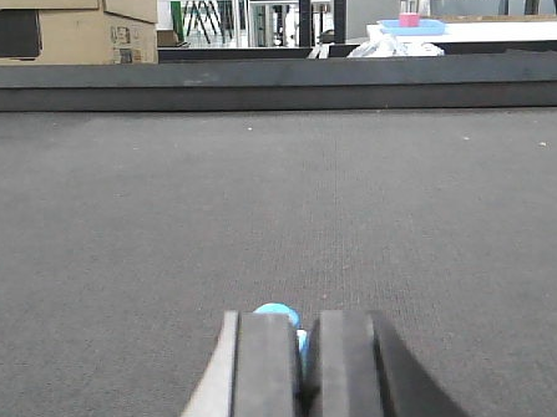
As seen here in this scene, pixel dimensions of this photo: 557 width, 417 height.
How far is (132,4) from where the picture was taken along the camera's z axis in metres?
1.09

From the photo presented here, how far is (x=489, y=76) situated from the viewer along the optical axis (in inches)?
36.80

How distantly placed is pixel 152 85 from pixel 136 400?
2.347 ft

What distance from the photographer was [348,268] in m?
0.49

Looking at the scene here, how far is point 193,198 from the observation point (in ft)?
2.13

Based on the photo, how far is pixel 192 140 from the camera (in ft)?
2.79

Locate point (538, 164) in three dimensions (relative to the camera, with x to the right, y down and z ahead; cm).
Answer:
(29.4, -4.9, 69.0)

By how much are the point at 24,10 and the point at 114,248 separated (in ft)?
2.06

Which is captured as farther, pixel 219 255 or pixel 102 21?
pixel 102 21

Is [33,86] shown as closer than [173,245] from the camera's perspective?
No

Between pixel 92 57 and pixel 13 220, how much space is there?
0.47 metres

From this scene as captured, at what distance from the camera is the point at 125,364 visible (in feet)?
1.28

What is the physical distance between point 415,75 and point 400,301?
589mm

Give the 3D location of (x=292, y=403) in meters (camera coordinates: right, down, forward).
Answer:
(0.002, 0.028, 0.088)

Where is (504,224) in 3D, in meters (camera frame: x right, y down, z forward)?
(0.202, 0.014, 0.548)

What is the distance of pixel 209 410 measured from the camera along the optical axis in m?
0.09

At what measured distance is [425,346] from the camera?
1.265ft

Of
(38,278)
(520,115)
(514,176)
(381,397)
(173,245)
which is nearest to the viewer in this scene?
(381,397)

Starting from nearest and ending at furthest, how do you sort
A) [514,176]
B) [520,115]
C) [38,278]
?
1. [38,278]
2. [514,176]
3. [520,115]

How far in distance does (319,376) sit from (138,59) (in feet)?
3.65

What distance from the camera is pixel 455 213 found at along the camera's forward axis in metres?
0.58
